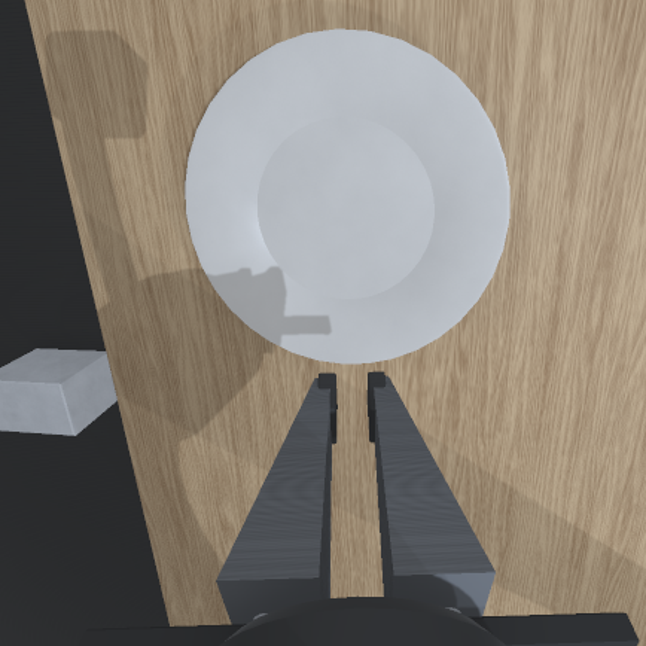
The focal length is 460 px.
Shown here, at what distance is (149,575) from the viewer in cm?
180.4

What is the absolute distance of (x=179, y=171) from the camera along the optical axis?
32.7cm

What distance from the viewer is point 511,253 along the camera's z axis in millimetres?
300

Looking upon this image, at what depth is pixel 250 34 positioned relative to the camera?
0.285 m

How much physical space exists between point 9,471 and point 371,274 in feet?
6.265

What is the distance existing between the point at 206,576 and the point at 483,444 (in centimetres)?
31.4

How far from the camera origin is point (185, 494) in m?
0.441

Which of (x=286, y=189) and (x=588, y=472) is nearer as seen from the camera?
(x=286, y=189)

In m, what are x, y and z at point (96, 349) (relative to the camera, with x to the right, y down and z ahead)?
(-0.692, 0.078, 1.462)

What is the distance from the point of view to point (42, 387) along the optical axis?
1.280m

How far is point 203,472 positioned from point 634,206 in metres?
0.399

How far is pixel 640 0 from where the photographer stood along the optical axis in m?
0.236

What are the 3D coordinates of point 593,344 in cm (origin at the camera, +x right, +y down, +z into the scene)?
(19.1, 1.5, 31.1)

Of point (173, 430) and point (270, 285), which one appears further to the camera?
point (173, 430)

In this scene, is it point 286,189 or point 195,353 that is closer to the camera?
point 286,189

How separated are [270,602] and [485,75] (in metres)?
0.288

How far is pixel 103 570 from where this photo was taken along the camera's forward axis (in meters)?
1.845
